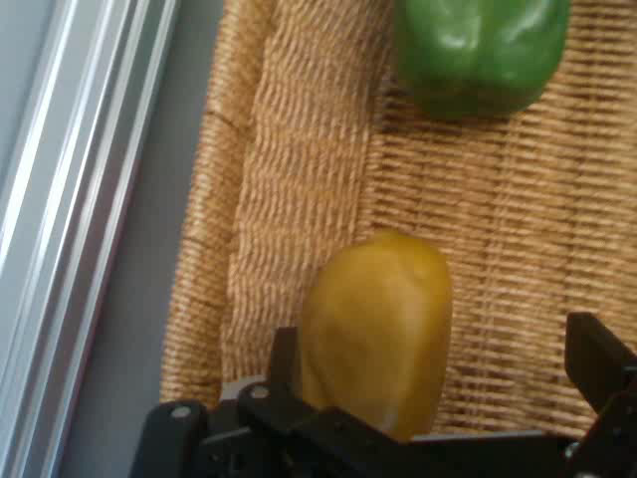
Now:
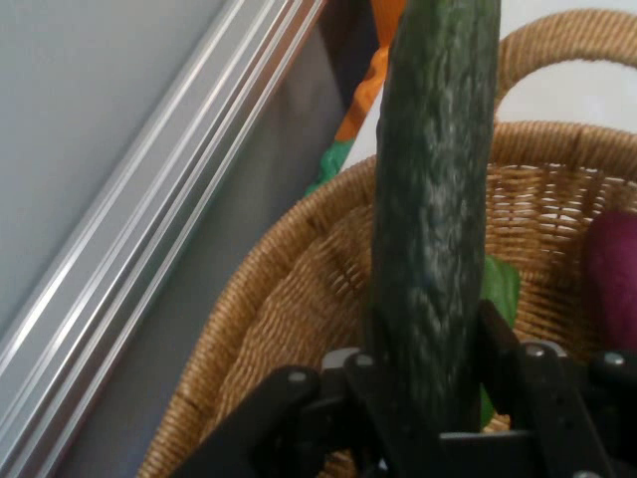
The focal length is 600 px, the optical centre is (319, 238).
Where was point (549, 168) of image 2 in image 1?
out of view
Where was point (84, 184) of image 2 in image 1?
out of view
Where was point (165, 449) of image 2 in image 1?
[210, 168]
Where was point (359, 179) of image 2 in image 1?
out of view
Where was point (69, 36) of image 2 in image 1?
out of view
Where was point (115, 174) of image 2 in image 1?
out of view
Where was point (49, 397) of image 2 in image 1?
[77, 206]
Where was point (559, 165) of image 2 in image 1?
out of view
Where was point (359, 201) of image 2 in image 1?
out of view
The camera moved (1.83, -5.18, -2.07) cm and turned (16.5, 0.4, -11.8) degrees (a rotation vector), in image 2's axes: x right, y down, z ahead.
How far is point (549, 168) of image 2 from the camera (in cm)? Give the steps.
Match in image 1: out of view, so can't triangulate
Estimated depth ≈ 27.8 cm
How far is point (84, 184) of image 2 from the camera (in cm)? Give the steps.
Match in image 1: out of view, so can't triangulate
Estimated depth ≈ 51.1 cm
